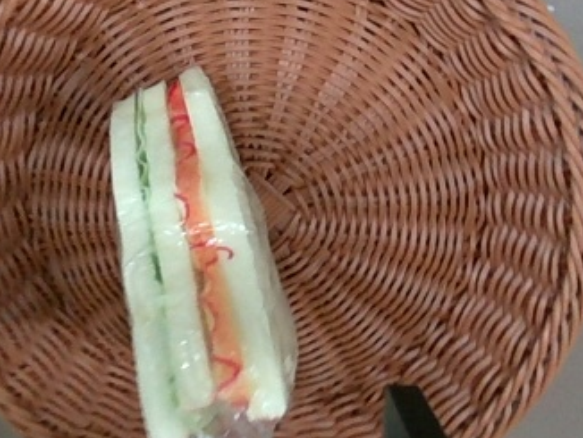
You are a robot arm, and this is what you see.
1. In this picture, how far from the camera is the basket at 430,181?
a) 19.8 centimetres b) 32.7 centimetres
b
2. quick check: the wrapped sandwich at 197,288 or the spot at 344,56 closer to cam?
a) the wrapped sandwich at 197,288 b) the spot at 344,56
a
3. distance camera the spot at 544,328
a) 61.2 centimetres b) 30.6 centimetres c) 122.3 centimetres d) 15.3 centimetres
b
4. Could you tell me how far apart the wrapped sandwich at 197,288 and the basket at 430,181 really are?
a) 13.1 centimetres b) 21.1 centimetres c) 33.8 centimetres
a
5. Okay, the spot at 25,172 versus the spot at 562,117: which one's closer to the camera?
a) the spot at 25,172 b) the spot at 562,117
b
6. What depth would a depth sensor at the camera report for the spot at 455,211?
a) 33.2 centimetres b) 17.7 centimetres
a
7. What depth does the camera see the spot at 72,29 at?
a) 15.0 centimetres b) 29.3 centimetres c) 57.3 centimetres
b
